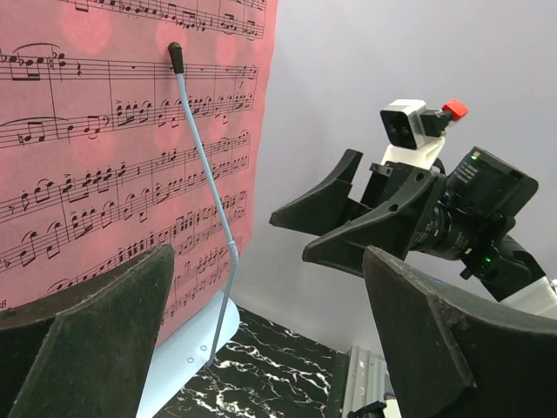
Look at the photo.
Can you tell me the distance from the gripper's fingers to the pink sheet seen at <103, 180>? 77 mm.
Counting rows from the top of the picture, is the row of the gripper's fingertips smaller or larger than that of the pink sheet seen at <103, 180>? Larger.
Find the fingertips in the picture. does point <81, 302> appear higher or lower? Lower.
